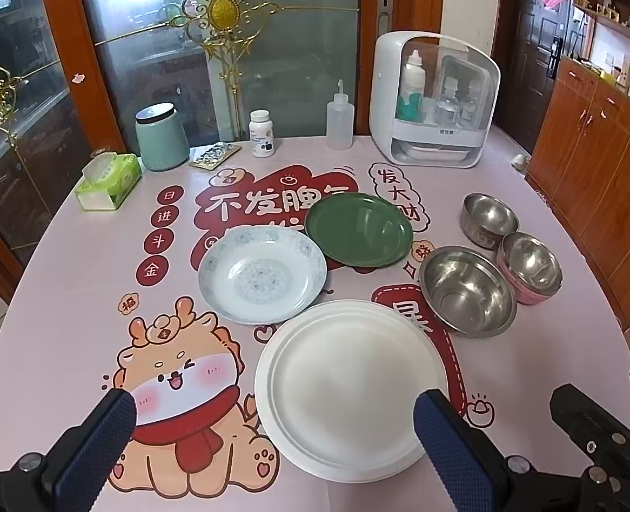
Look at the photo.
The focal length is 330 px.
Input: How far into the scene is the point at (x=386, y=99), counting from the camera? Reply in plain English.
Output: Looking through the camera, the point at (x=386, y=99) is about 62.0 cm away.
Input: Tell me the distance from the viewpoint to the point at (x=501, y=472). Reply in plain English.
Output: The estimated depth of the point at (x=501, y=472) from the camera is 6.2 cm.
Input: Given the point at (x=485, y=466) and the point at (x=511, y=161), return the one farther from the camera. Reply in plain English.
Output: From the camera's viewpoint, the farther of the point at (x=485, y=466) and the point at (x=511, y=161) is the point at (x=511, y=161).
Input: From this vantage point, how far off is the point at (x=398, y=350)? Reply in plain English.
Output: The distance between the lens and the point at (x=398, y=350) is 40.4 cm.
